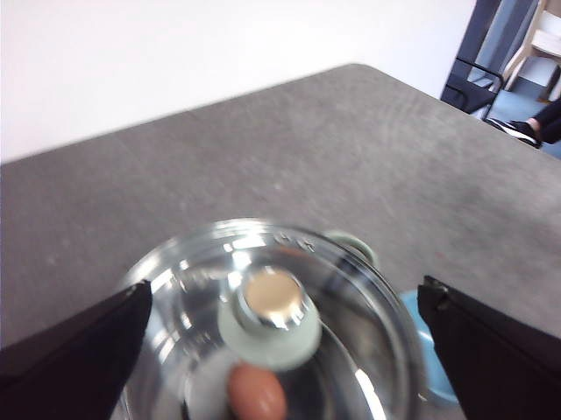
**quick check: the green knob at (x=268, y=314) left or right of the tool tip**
Left

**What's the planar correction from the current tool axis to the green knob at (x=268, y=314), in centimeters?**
Left 1.2 cm, down 7.8 cm

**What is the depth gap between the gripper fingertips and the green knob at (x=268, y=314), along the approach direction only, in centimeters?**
9.8 cm

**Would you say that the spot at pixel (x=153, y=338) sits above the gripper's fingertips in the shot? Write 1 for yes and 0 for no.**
0

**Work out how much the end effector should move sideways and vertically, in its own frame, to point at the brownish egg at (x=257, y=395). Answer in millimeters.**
Left 24 mm, down 179 mm

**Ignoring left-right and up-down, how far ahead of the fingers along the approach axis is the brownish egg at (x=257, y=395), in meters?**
0.133 m

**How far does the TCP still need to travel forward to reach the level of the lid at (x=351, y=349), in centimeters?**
19.3 cm

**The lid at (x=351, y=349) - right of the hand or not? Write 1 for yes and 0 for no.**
1

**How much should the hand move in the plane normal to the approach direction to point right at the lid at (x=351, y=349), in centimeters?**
Right 6.1 cm, down 18.4 cm

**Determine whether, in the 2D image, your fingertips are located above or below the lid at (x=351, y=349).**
Above

